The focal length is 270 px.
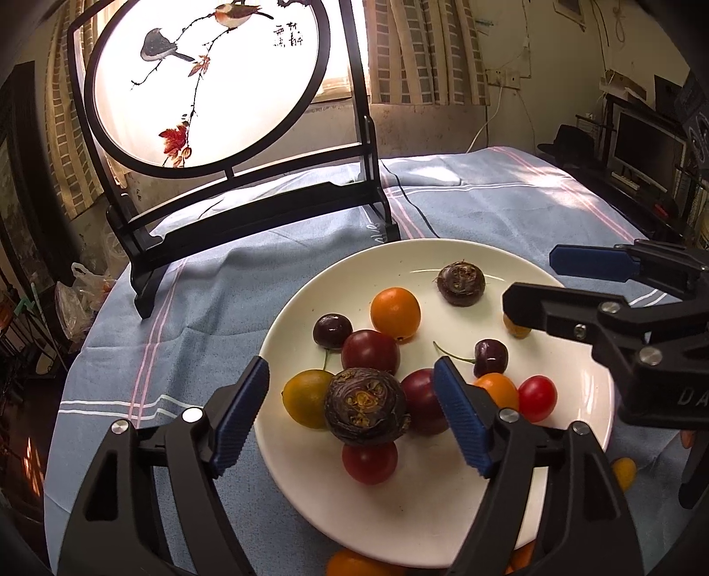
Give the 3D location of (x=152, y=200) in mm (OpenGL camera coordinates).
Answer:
(-835, 382, -882)

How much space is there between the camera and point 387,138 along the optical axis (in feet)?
2.995

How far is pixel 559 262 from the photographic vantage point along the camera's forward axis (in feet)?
0.417

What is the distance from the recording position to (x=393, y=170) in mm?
475

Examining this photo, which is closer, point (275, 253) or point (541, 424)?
point (541, 424)

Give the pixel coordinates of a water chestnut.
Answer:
(366, 406)

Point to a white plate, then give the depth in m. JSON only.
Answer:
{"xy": [399, 510], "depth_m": 0.116}

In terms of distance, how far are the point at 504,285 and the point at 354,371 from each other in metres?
0.167

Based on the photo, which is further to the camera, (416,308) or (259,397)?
(416,308)

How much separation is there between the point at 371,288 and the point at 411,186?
0.263 meters

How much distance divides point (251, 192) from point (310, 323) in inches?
15.17

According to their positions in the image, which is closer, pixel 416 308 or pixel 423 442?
pixel 423 442

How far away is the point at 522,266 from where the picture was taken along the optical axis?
0.211 m

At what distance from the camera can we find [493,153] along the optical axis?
0.526m

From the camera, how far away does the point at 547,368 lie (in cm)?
16.2

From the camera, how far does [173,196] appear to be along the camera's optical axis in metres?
0.894

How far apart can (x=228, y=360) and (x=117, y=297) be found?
0.274 meters

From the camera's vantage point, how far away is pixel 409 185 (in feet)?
1.402

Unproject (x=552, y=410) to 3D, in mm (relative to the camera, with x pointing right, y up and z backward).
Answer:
(128, -75, -125)
